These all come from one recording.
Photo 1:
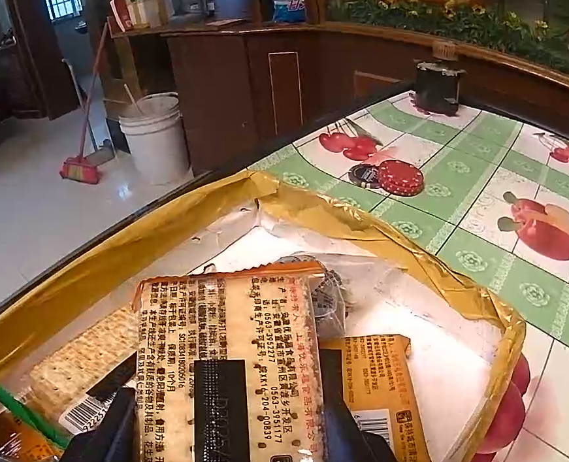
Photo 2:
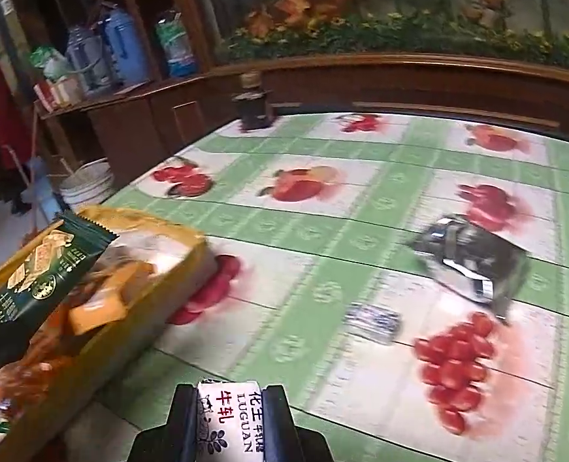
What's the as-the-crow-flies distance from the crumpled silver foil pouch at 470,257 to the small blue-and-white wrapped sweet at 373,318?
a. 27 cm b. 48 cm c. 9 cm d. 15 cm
c.
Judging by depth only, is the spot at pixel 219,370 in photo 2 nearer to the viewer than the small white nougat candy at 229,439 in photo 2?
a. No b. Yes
a.
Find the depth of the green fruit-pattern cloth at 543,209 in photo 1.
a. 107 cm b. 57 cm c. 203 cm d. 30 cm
d.
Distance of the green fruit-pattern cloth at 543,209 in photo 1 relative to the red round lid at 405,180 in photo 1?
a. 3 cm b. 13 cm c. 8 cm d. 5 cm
b.
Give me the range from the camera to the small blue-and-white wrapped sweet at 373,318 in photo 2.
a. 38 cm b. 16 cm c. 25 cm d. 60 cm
c.
